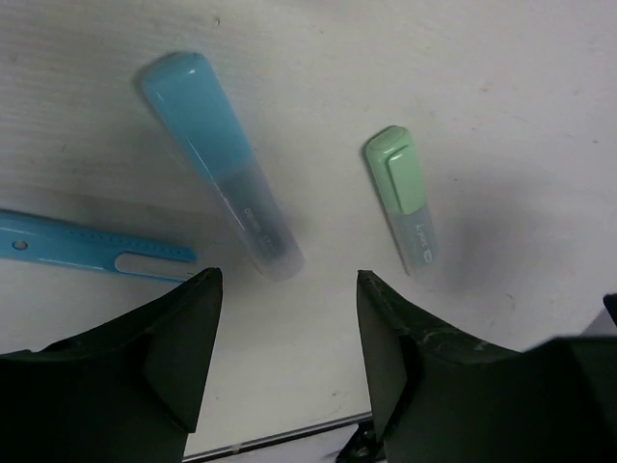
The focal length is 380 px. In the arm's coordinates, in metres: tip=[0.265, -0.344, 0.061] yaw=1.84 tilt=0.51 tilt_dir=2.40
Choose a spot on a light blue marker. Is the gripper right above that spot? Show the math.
Light blue marker: pixel (217, 159)
Where the gripper would land: (255, 229)
Error right in the picture ≈ -0.015 m
Error up in the picture ≈ 0.040 m
Picture right, in the arm's axes = (cos(yaw), sin(yaw)) = (cos(1.84), sin(1.84)) = (-0.266, 0.964)
Picture up, in the arm's axes = (-sin(yaw), cos(yaw)) = (-0.964, -0.266)
Move = error right * picture right + error up * picture up = -0.015 * (-0.266, 0.964) + 0.040 * (-0.964, -0.266) = (-0.035, -0.025) m
Goal = tip + move = (0.265, -0.344) + (-0.035, -0.025) = (0.230, -0.369) m
Distance to move = sqrt((-0.035)^2 + (-0.025)^2) = 0.043 m
Lined up (within 0.02 m)? 0.043 >= 0.02, so no
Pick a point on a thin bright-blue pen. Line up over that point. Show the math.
Thin bright-blue pen: pixel (92, 253)
Where the gripper would land: (255, 229)
Error right in the picture ≈ -0.068 m
Error up in the picture ≈ 0.007 m, after correcting for the viewing angle (in raw pixels, the point is below the landing spot)
Picture right, in the arm's axes = (cos(yaw), sin(yaw)) = (cos(1.84), sin(1.84)) = (-0.266, 0.964)
Picture up, in the arm's axes = (-sin(yaw), cos(yaw)) = (-0.964, -0.266)
Move = error right * picture right + error up * picture up = -0.068 * (-0.266, 0.964) + 0.007 * (-0.964, -0.266) = (0.011, -0.067) m
Goal = tip + move = (0.265, -0.344) + (0.011, -0.067) = (0.276, -0.411) m
Distance to move = sqrt(0.011^2 + (-0.067)^2) = 0.068 m
Lined up already (within 0.02 m)? 0.068 >= 0.02, so no
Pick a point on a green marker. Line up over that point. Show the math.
Green marker: pixel (405, 198)
Where the gripper would land: (255, 229)
Error right in the picture ≈ 0.077 m
Error up in the picture ≈ 0.002 m
Picture right, in the arm's axes = (cos(yaw), sin(yaw)) = (cos(1.84), sin(1.84)) = (-0.266, 0.964)
Picture up, in the arm's axes = (-sin(yaw), cos(yaw)) = (-0.964, -0.266)
Move = error right * picture right + error up * picture up = 0.077 * (-0.266, 0.964) + 0.002 * (-0.964, -0.266) = (-0.022, 0.074) m
Goal = tip + move = (0.265, -0.344) + (-0.022, 0.074) = (0.243, -0.270) m
Distance to move = sqrt((-0.022)^2 + 0.074^2) = 0.077 m
Lined up already (within 0.02 m)? 0.077 >= 0.02, so no
